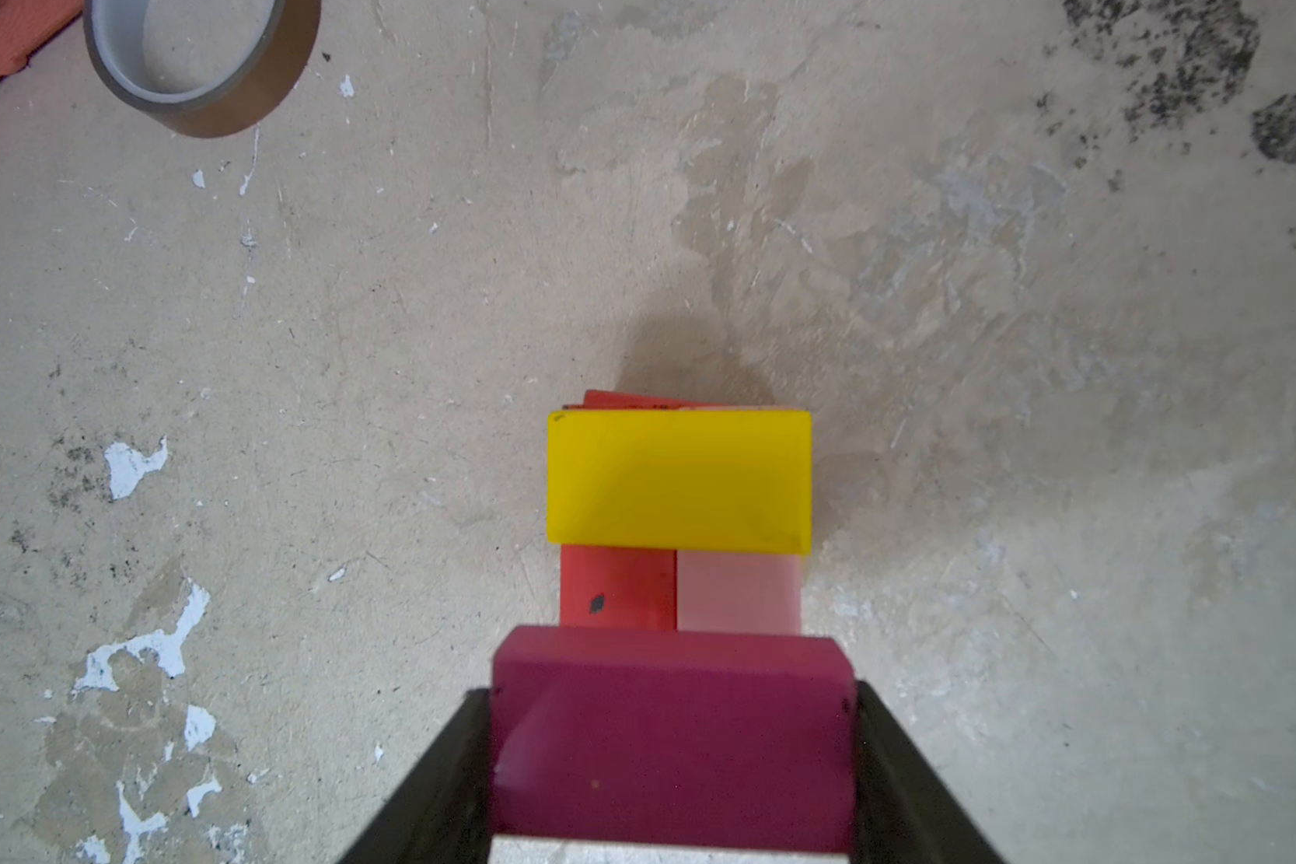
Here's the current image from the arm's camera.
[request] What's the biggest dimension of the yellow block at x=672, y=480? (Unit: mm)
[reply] 56 mm
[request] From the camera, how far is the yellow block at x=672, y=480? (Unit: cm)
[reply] 11.3 cm
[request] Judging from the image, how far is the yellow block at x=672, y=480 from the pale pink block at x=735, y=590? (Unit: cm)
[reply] 3.1 cm
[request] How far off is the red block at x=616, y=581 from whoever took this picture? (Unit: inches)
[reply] 5.0 in
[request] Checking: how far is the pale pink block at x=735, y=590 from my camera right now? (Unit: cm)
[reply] 12.4 cm
